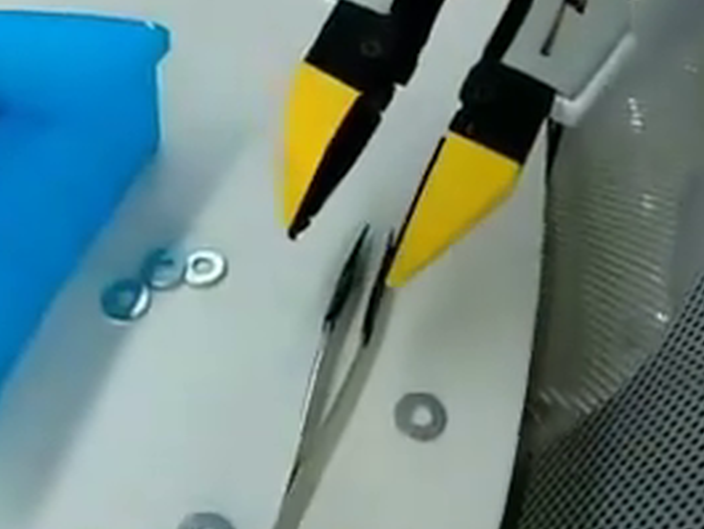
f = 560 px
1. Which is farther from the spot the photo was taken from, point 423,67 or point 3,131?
Point 423,67
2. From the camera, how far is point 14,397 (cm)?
Roughly 14.8 centimeters
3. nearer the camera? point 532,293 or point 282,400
Point 282,400
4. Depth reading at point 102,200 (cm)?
Roughly 18.7 centimeters
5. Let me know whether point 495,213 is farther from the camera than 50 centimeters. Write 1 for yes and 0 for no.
0
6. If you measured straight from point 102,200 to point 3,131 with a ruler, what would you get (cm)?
Roughly 8.4 centimeters
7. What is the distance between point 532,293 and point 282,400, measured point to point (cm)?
Roughly 10.3 centimeters
